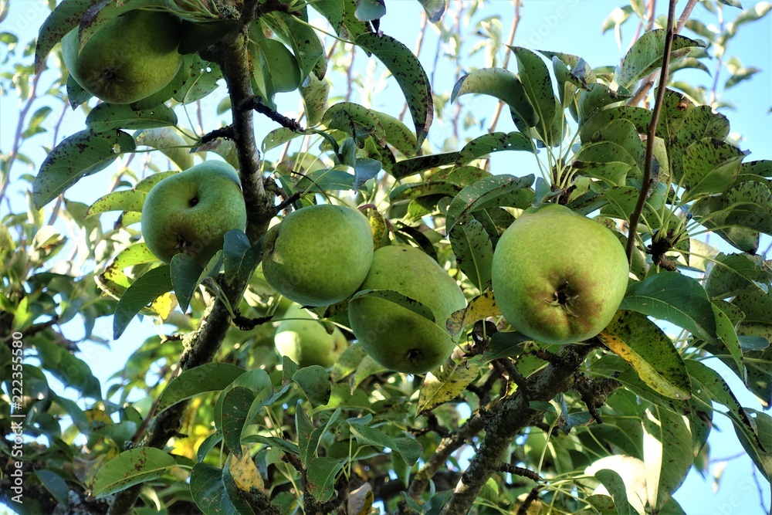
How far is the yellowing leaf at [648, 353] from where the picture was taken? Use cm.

Approx. 55.3 cm

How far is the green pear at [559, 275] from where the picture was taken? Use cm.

Approx. 52.4 cm

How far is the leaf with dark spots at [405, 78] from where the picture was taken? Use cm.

Approx. 60.0 cm

